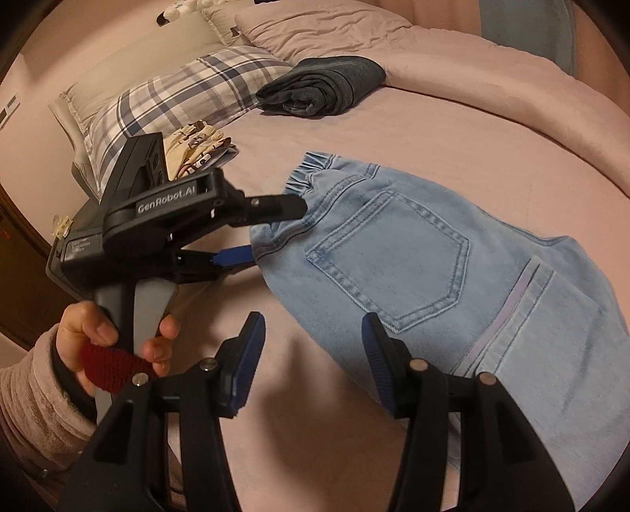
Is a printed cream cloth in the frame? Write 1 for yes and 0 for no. 1
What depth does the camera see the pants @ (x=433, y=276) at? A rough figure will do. The camera is 16 cm from the pants @ (x=433, y=276).
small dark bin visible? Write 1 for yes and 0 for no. 0
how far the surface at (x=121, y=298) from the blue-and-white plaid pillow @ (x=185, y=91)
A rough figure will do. I get 53 cm.
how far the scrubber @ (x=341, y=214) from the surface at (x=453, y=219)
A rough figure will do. I don't see any scrubber in this image.
